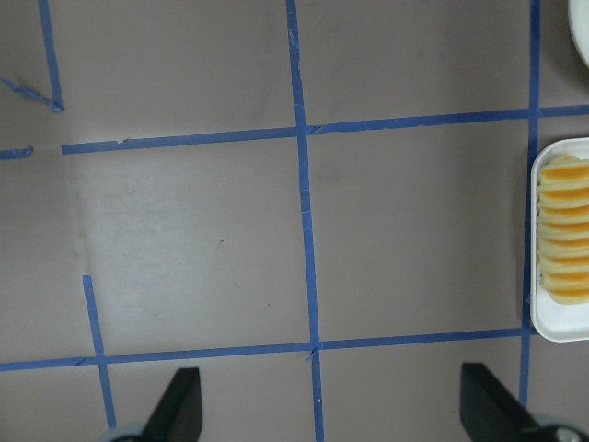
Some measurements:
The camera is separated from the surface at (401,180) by 17.8 inches.
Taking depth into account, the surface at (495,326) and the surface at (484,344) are 1.0 inches apart.
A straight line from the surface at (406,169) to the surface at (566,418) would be 14.1 inches long.
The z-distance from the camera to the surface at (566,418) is 19.8 inches.
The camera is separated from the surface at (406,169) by 17.7 inches.
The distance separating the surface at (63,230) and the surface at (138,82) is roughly 7.0 inches.
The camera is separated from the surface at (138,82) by 17.1 inches.
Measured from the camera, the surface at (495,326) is 19.0 inches away.
